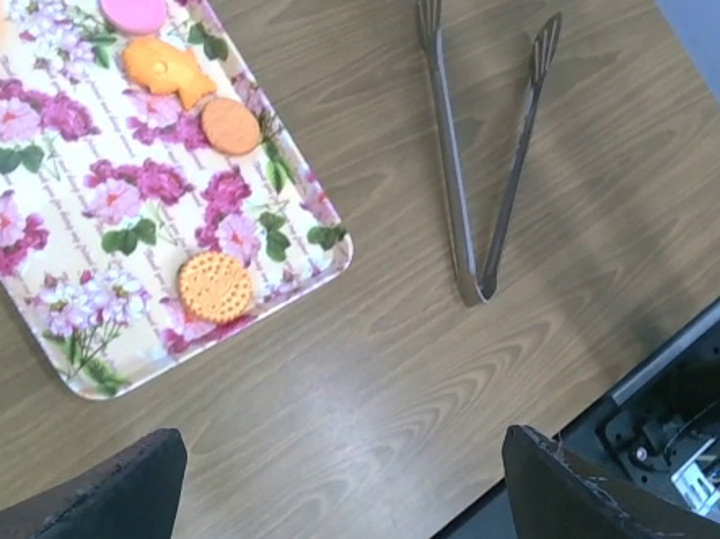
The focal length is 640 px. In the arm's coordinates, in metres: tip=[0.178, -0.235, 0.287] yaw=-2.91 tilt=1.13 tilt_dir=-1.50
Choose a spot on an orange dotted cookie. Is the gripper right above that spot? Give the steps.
Orange dotted cookie: pixel (215, 287)
Spot straight below the gripper: (207, 486)
Gap right in the image ≈ -0.001 m
Gap up in the image ≈ 0.129 m
Image right, in the arm's axes = (cos(yaw), sin(yaw)) = (cos(-2.91), sin(-2.91)) = (-0.973, -0.230)
Image up, in the arm's axes = (-sin(yaw), cos(yaw)) = (0.230, -0.973)
Move = gap right × image right + gap up × image up = -0.001 × (-0.973, -0.230) + 0.129 × (0.230, -0.973) = (0.031, -0.125) m
Goal = tip + move = (0.178, -0.235) + (0.031, -0.125) = (0.209, -0.360) m
Distance to move = √(0.031² + (-0.125)²) = 0.129 m
Lined up (within 0.02 m)? 0.129 ≥ 0.02, so no
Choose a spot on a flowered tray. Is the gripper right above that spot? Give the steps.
Flowered tray: pixel (85, 183)
Spot straight below the gripper: (207, 486)
Gap right in the image ≈ -0.087 m
Gap up in the image ≈ 0.194 m
Image right, in the arm's axes = (cos(yaw), sin(yaw)) = (cos(-2.91), sin(-2.91)) = (-0.973, -0.230)
Image up, in the arm's axes = (-sin(yaw), cos(yaw)) = (0.230, -0.973)
Move = gap right × image right + gap up × image up = -0.087 × (-0.973, -0.230) + 0.194 × (0.230, -0.973) = (0.129, -0.169) m
Goal = tip + move = (0.178, -0.235) + (0.129, -0.169) = (0.307, -0.404) m
Distance to move = √(0.129² + (-0.169)²) = 0.213 m
Lined up (within 0.02 m)? 0.213 ≥ 0.02, so no
